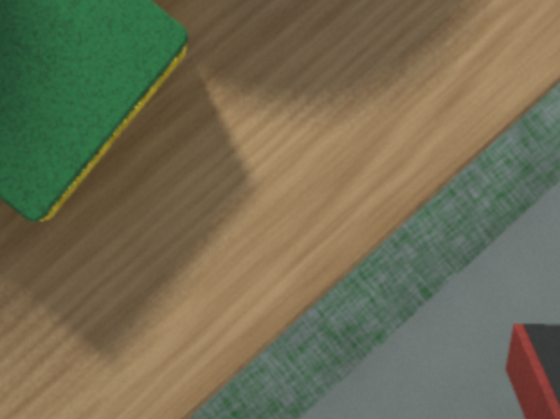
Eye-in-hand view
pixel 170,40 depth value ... 28.3 cm
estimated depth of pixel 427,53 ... 32.1 cm
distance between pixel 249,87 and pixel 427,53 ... 5.9 cm
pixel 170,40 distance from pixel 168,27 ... 0.4 cm
